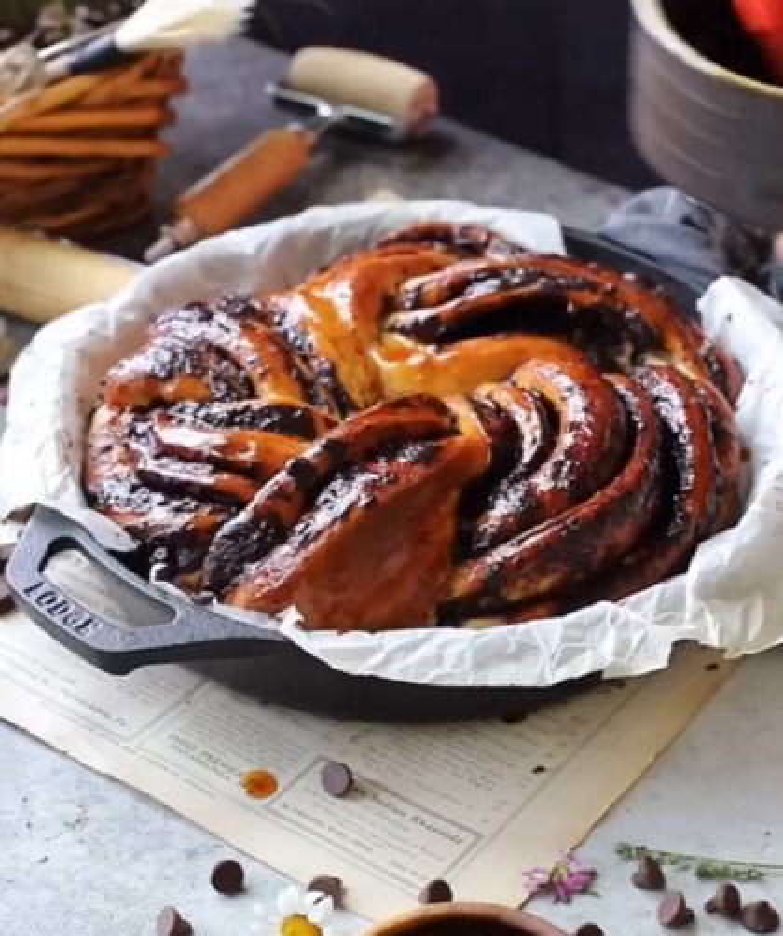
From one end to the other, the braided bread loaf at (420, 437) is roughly 0.228 metres.
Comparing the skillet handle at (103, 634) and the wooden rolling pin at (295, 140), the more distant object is the wooden rolling pin.
